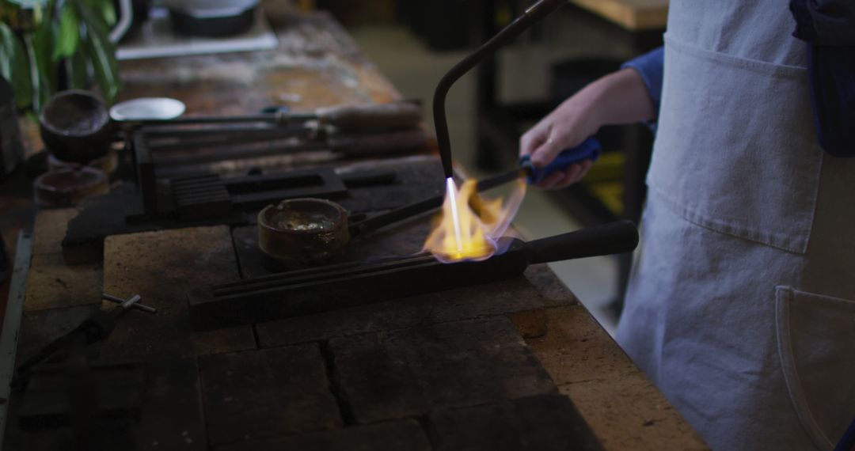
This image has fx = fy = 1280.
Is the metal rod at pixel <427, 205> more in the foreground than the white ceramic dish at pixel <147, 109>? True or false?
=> true
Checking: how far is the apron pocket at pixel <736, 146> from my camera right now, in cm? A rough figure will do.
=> 125 centimetres or so.
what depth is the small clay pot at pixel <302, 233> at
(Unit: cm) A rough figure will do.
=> Roughly 122 centimetres.
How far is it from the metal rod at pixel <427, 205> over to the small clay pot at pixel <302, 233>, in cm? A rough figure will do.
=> 19 centimetres
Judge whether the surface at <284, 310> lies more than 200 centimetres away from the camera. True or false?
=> false
